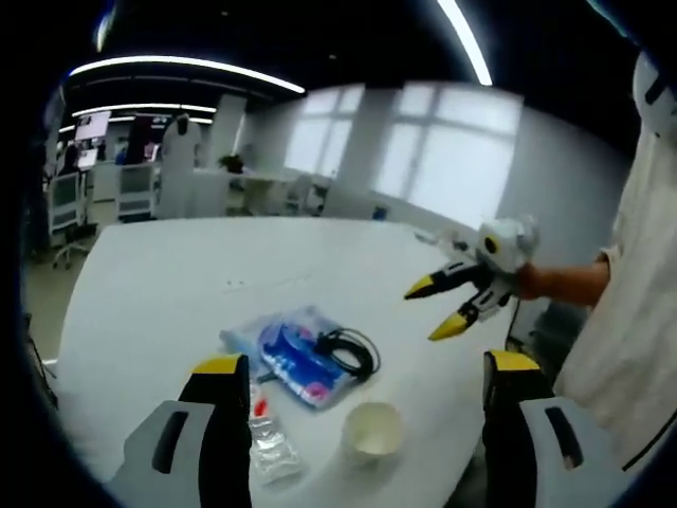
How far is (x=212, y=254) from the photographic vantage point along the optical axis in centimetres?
58.1

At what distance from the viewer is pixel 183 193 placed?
930 mm

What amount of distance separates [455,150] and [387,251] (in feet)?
6.347

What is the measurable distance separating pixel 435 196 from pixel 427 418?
8.306 feet

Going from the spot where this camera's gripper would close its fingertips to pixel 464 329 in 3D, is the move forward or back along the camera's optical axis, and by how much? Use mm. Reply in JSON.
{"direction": "forward", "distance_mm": 122}

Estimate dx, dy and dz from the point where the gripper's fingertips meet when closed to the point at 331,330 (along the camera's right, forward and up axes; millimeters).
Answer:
(-56, 304, -87)

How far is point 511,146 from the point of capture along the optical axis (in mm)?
1833

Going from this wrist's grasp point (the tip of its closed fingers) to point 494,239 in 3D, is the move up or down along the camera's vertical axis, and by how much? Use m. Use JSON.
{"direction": "up", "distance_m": 0.077}

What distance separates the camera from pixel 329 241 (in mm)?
999

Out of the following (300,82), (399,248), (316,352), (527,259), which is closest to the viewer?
(527,259)

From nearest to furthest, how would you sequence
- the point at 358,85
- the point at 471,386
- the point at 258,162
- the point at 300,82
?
the point at 471,386
the point at 358,85
the point at 300,82
the point at 258,162

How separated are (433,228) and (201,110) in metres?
6.001

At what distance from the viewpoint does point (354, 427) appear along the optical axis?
18.8cm

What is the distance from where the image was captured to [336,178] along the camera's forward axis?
333.0 cm

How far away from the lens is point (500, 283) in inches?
10.28

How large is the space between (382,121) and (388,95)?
0.449 meters

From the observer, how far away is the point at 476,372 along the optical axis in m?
0.423

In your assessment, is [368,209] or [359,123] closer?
[368,209]

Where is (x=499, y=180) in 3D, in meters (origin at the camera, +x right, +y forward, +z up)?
(1.504, 1.995, 0.875)

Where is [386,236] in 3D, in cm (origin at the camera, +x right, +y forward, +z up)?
(16.0, 140.0, 15.4)

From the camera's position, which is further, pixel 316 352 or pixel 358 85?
pixel 358 85

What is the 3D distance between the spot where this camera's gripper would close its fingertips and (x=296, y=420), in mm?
222

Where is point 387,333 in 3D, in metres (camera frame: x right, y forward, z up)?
(0.061, 0.496, -0.167)

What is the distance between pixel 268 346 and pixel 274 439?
153 millimetres

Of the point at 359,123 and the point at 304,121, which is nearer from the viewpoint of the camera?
the point at 359,123

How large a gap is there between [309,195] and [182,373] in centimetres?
308.6

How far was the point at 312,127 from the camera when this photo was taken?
3.565 metres
